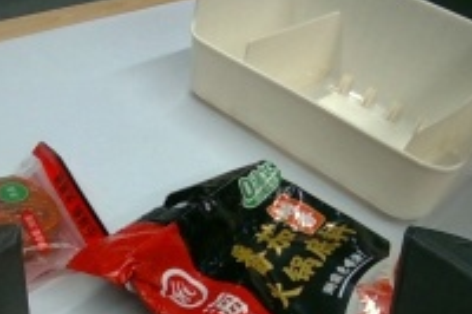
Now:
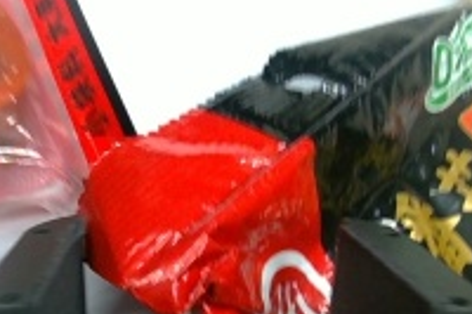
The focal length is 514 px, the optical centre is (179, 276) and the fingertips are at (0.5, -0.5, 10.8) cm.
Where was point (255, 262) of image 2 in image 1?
[157, 271]
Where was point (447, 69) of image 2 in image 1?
[251, 189]
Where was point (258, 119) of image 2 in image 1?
[158, 221]
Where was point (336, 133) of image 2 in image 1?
[192, 221]
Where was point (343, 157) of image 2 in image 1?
[199, 230]
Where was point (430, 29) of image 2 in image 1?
[241, 173]
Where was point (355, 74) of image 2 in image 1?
[202, 197]
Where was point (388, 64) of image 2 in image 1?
[218, 191]
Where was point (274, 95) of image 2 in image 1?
[169, 211]
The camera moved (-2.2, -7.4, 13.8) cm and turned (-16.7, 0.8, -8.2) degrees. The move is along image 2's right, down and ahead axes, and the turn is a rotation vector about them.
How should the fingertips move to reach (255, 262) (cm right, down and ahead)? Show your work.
Match in image 1: (157, 271)
Lens distortion: small
Corrected for the turn = (157, 271) rotated by (16.7, -0.8, 8.2) degrees = (161, 113)
Shift in y = 113 - 262 = -149 px
Pixels from centre = 113 - 276 = -163 px
Depth = (focal length × move down - pixels from centre × move ahead) / shift = (514 × (-7.4) - (-163) × 13.8) / (-149) = (-3803.6 - (-2249.4)) / (-149) = -1554.2 / (-149) = 10.4 cm
Right of the camera = (x - centre x) × depth / focal length = (255 - 179) × 10.4 / 514 = 1.5 cm
Down from the camera = (y - centre y) × depth / focal length = (262 - 276) × 10.4 / 514 = -0.3 cm
From the fingertips = (right, down, depth) - fingertips = (1.5, -0.3, 10.4) - (0.5, -0.5, 10.8) = (1.0, 0.2, -0.4) cm
Between the fingers? yes
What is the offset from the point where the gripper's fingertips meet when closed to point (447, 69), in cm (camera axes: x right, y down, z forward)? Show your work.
Match in image 1: (251, 189)
Lens distortion: small
Corrected for the turn = (251, 189) rotated by (16.7, -0.8, 8.2) degrees = (274, 35)
Shift in x = 274 - 447 = -173 px
Pixels from centre = 274 - 179 = 95 px
Depth = (focal length × move right - pixels from centre × move ahead) / shift = (514 × (-2.2) - 95 × 13.8) / (-173) = (-1130.8 - 1311) / (-173) = -2441.8 / (-173) = 14.1 cm
Right of the camera = (x - centre x) × depth / focal length = (447 - 179) × 14.1 / 514 = 7.4 cm
Down from the camera = (y - centre y) × depth / focal length = (69 - 276) × 14.1 / 514 = -5.7 cm
From the fingertips = (right, down, depth) - fingertips = (7.4, -5.7, 14.1) - (0.5, -0.5, 10.8) = (6.9, -5.2, 3.3) cm
Between the fingers? no
